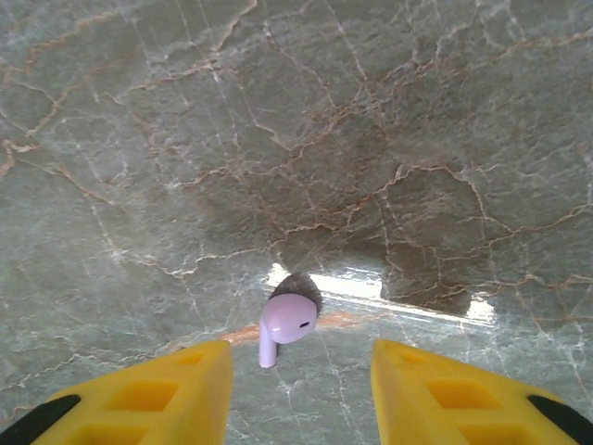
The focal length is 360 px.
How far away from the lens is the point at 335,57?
90mm

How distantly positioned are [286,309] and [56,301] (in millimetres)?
106

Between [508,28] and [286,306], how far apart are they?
0.295ft

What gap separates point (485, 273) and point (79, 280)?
145mm

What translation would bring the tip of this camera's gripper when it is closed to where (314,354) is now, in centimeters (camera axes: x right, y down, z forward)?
(0.4, 1.1, 2.9)

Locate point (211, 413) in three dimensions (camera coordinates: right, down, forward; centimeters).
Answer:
(-1.8, 4.0, 7.4)

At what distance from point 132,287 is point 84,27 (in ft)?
0.287

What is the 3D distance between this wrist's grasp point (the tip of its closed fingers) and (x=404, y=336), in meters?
0.036

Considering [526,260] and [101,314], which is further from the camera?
[101,314]

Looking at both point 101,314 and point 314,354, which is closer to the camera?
point 314,354

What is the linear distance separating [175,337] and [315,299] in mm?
60

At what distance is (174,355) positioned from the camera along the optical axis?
0.260 ft

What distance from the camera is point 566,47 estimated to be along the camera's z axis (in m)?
0.077

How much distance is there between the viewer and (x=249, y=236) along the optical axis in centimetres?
11.4

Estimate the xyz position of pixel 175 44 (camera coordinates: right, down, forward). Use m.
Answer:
(-0.035, -0.049, 0.100)

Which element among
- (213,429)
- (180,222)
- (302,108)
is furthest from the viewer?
(180,222)

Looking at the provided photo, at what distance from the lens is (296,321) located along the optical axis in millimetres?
108

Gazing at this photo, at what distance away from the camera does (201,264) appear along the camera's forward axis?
12.3 centimetres

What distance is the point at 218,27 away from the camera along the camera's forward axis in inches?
3.76

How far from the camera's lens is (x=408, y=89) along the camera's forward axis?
0.088m

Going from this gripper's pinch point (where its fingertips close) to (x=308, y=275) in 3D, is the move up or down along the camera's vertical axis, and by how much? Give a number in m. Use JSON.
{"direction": "up", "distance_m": 0.018}

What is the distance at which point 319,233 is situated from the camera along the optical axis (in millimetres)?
107

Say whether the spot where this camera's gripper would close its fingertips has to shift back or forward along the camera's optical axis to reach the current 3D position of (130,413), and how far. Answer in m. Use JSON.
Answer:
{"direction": "back", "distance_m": 0.035}

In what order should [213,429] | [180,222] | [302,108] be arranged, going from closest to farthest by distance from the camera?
[213,429] → [302,108] → [180,222]

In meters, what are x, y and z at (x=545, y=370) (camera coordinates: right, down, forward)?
(0.070, 0.043, 0.102)

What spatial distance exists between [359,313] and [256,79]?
75mm

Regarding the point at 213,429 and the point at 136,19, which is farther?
the point at 136,19
